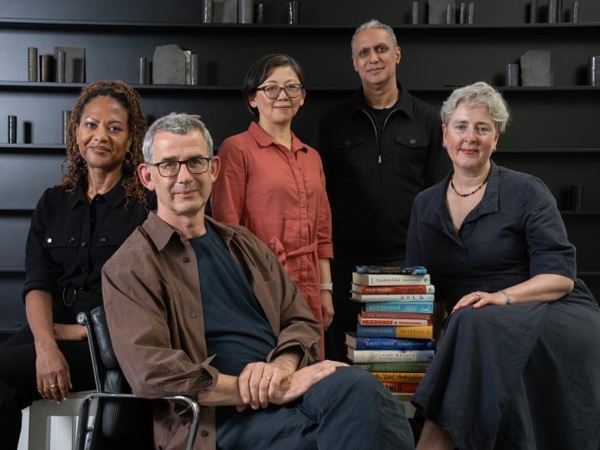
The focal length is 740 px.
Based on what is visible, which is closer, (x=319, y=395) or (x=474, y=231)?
(x=319, y=395)

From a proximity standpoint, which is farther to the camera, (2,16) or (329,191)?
(2,16)

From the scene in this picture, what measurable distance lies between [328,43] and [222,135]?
3.36ft

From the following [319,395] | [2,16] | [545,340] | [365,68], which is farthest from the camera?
[2,16]

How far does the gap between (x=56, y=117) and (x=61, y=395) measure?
3.37m

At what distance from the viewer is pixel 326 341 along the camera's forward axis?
3873 mm

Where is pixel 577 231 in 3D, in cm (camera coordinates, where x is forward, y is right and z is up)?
(538, 203, -5)

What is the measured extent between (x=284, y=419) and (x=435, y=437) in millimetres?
576

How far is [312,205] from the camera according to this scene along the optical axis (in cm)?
312

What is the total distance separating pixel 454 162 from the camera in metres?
2.78

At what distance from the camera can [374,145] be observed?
3.68m

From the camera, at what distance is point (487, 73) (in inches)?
210

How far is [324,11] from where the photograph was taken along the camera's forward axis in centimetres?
537

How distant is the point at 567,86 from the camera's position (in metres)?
5.07

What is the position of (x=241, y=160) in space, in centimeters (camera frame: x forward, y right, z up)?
(303, -24, 27)

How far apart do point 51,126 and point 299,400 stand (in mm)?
4003

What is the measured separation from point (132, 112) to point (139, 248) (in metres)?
0.91

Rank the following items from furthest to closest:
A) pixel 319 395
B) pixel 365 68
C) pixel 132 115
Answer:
pixel 365 68, pixel 132 115, pixel 319 395

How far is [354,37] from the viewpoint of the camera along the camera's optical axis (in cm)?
369

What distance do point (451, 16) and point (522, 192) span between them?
9.14 ft

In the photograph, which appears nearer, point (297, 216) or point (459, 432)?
point (459, 432)

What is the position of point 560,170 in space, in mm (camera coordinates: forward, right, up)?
(5374, 1905, 396)

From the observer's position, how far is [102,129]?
9.26 ft
